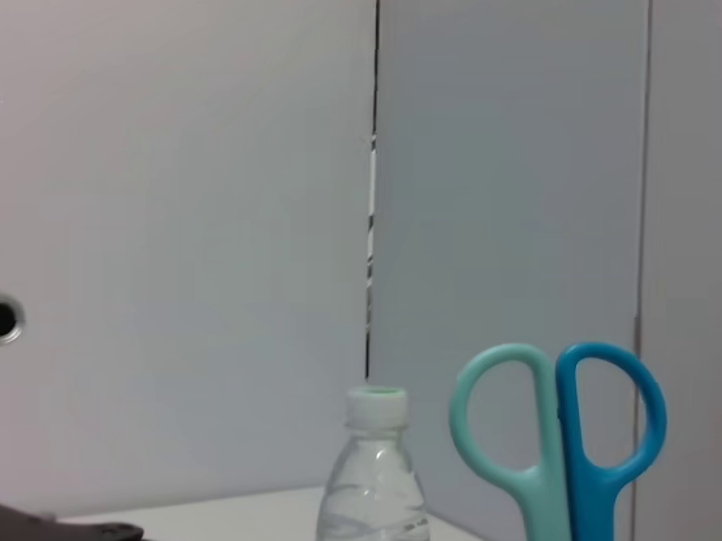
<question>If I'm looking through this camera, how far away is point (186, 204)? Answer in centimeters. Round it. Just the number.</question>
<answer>82</answer>
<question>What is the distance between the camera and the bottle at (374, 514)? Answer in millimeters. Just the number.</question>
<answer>393</answer>
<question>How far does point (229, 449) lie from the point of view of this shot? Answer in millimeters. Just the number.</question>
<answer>843</answer>
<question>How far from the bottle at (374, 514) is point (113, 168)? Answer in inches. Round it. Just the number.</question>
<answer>20</answer>
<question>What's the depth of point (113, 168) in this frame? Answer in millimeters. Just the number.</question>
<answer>784</answer>
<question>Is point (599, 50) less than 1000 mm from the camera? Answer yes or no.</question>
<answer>yes</answer>
